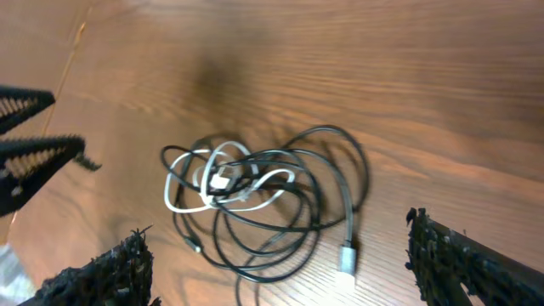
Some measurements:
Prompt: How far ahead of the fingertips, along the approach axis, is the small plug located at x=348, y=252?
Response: 12.7 cm or so.

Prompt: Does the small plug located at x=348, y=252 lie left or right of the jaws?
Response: The answer is right.

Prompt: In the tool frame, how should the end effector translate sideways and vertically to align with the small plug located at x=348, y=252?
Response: Move 7.5 cm to the right and 12.4 cm down.

